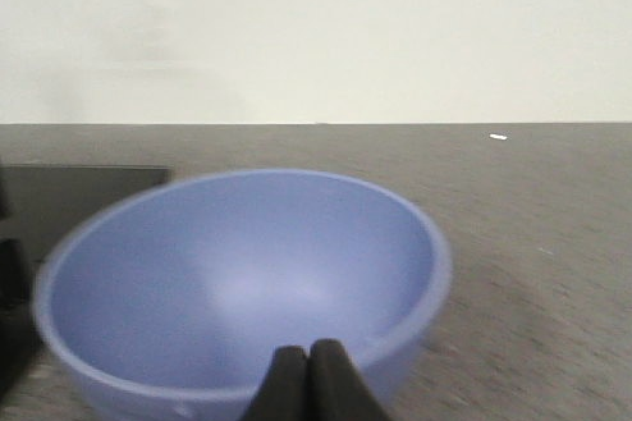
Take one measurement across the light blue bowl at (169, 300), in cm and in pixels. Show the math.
Real size ≈ 14.2 cm
Edge pixels: (65, 365), (441, 235)
Size in pixels = √((441 − 65)² + (365 − 235)²) = 398 px
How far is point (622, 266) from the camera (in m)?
0.346
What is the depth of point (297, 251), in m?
0.300
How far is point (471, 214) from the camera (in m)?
0.403
